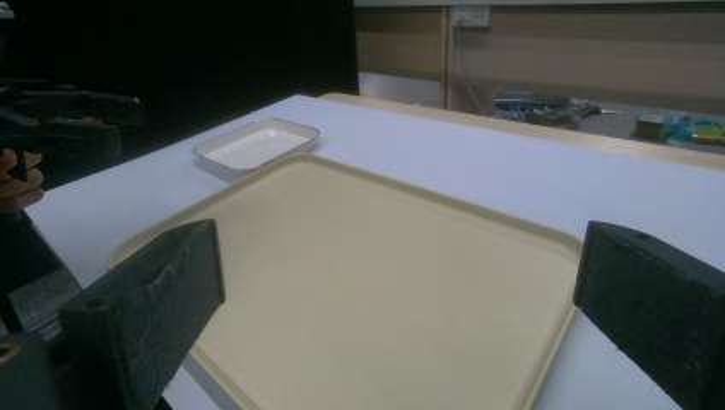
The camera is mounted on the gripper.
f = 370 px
Give a pixel on any tray, and its distance along the optical axis in inches. [377, 274], 12.7 in
